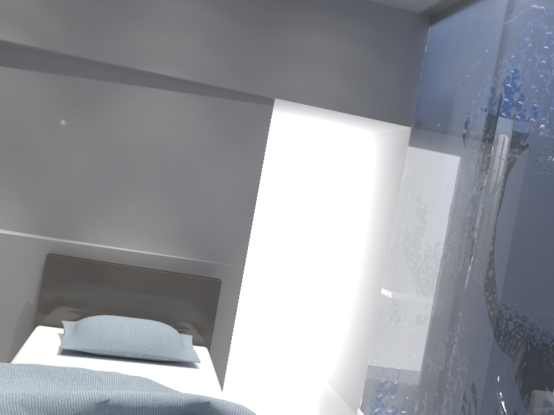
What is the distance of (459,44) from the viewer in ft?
12.6

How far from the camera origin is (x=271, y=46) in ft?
13.5

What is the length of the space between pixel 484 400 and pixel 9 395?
1.98m

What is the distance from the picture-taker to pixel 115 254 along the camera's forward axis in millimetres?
3940

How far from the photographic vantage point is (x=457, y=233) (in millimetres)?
3469

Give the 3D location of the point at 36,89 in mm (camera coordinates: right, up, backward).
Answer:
(-1442, 710, -3888)

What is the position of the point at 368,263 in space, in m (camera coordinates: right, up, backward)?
(0.67, -0.41, -4.75)

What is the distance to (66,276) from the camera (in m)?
3.77

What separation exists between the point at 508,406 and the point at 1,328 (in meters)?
2.78

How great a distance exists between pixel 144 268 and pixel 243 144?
1.00 metres

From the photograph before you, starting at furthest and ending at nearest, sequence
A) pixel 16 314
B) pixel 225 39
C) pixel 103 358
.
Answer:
pixel 225 39 > pixel 16 314 > pixel 103 358

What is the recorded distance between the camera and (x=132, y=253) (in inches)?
156

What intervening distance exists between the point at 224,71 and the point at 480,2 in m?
1.56

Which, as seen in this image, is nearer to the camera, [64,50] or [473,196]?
[473,196]

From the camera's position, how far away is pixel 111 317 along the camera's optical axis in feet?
11.5

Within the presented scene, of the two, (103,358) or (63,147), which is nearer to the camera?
(103,358)

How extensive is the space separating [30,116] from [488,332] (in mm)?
2838

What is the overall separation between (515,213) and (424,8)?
1.84m

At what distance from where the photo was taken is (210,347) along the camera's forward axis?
4.16m

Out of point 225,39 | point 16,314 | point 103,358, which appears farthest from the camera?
point 225,39

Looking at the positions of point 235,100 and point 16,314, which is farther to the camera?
point 235,100

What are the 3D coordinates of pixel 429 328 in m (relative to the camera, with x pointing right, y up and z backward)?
(0.84, -0.67, -3.59)

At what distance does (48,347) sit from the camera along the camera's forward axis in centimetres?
330
